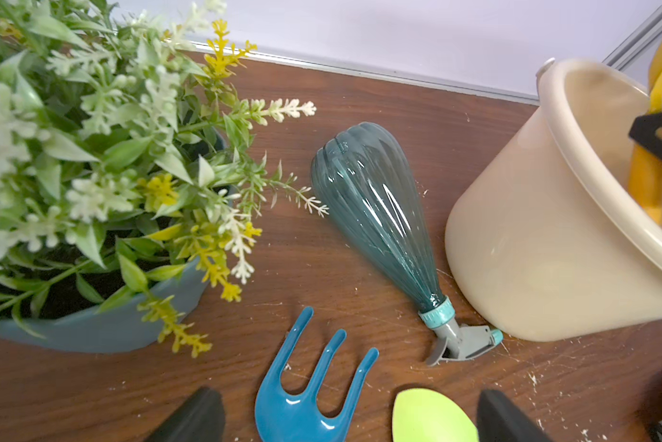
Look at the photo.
Operator: If a robot correctly reported which side of the blue fork located at [302, 435] the plant located at [64, 171] is on, what did it report, left or right?
Robot: left
Operator: Of the blue fork located at [302, 435] and the plant located at [64, 171], how many sit further left in the photo than the plant located at [64, 171]: none or one?
Robot: none
Operator: If y increases upward from the bottom of the image, is the y of the blue fork located at [302, 435] minus the y of the plant located at [64, 171] negative or positive?
Robot: negative
